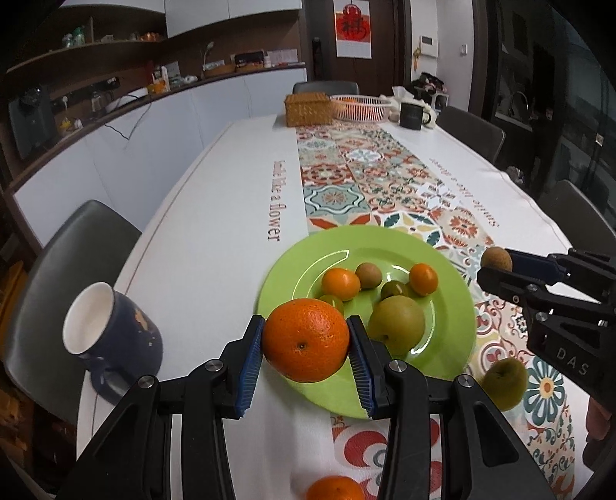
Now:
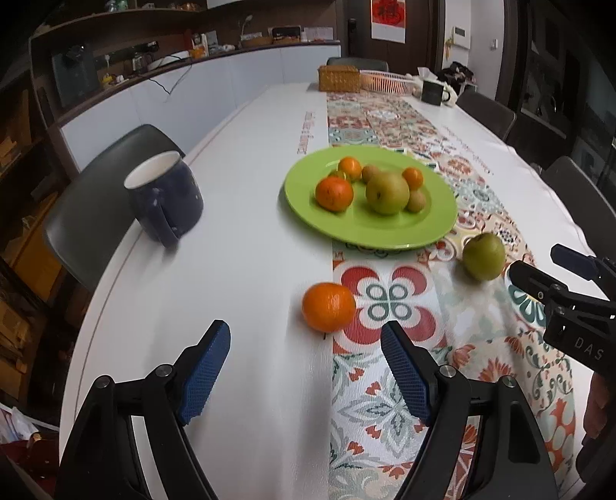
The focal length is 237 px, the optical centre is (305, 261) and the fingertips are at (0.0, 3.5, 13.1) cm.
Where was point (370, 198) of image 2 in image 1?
[374, 336]
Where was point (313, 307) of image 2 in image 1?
out of view
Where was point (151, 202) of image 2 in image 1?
[98, 378]
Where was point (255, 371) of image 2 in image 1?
out of view
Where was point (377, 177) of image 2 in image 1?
[382, 308]
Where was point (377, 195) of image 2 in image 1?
[384, 336]
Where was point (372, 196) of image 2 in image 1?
[377, 336]
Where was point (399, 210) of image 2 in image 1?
[412, 347]
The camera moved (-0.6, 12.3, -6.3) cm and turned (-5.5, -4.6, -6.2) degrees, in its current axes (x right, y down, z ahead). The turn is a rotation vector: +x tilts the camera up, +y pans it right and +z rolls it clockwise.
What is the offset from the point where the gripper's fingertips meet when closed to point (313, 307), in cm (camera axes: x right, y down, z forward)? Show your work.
In image 1: out of view, so can't triangulate
Depth by eye ≈ 16.3 cm
Right of the camera = (x − centre x) × depth / focal length = (313 − 305) × 16.3 / 237 = 0.6 cm
Down from the camera = (y − centre y) × depth / focal length = (307 − 261) × 16.3 / 237 = 3.2 cm
Offset = (right, down, depth) − fingertips = (0.6, 3.2, 16.3) − (0.0, 3.5, 13.1) = (0.6, -0.3, 3.2) cm
Would the fingertips close on that exact spot? no
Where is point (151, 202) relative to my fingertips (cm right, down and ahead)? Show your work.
In image 1: (98, 378)
Lens distortion: too large to triangulate
Depth by eye ≈ 19.8 cm
Right of the camera ≈ -15.6 cm
Down from the camera ≈ -6.0 cm
Offset = (right, down, depth) − fingertips = (-15.6, -6.0, 19.8) − (0.0, 3.5, 13.1) = (-15.6, -9.5, 6.7) cm
Would the fingertips close on that exact spot? no
